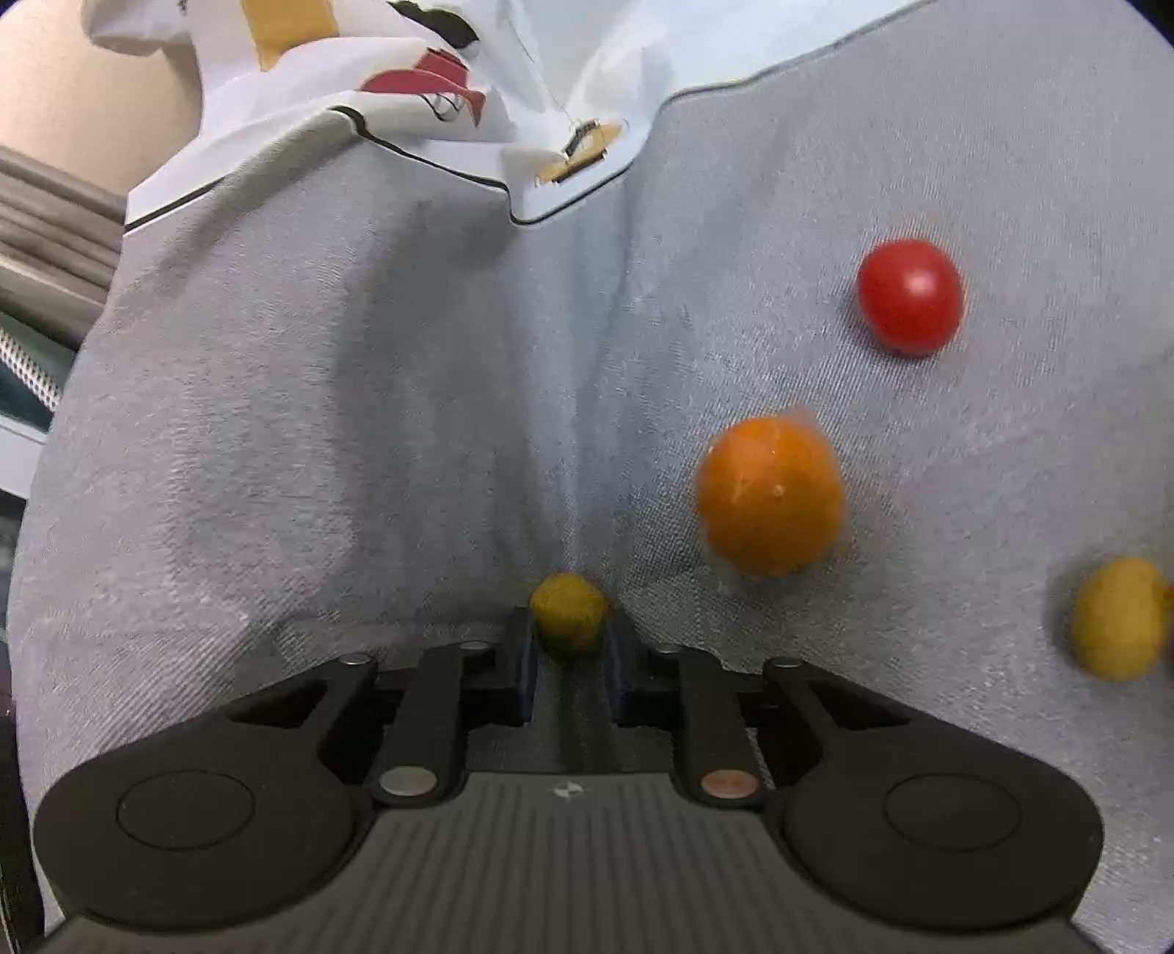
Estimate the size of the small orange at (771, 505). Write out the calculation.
Physical size ≈ 3.8 cm
Endpoints: (751, 418), (788, 572)
Size in the image = √((788 − 751)² + (572 − 418)²) = 158 px
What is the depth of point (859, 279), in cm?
12.7
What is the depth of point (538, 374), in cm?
23.0
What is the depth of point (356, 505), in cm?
11.9
